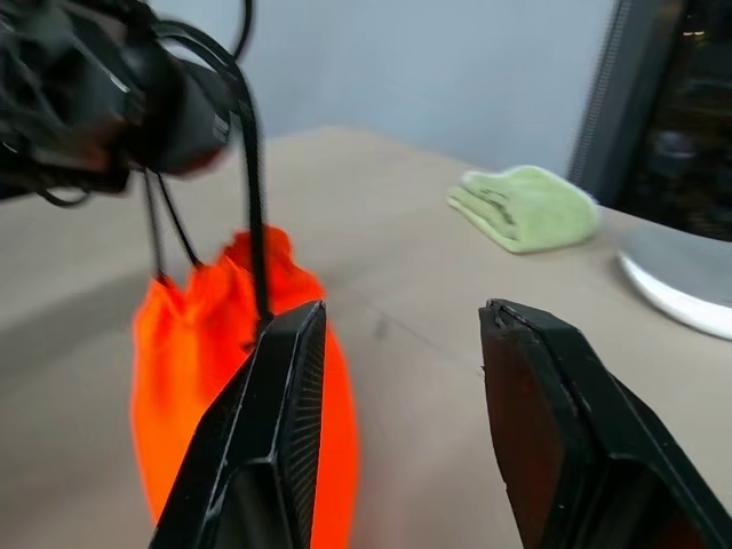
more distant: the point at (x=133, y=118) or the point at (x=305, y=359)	The point at (x=133, y=118)
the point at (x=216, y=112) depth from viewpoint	11.1 cm
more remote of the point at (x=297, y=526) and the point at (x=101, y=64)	The point at (x=101, y=64)
